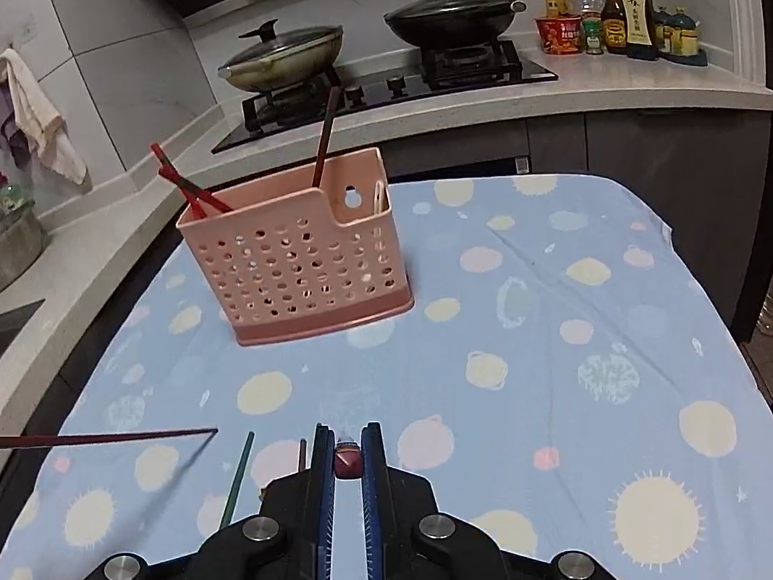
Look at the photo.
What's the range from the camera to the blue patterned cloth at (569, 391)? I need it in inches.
Roughly 12.0 in.
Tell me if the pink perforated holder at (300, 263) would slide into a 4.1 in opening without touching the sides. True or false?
false
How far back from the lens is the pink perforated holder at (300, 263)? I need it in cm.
38.9 cm, roughly.
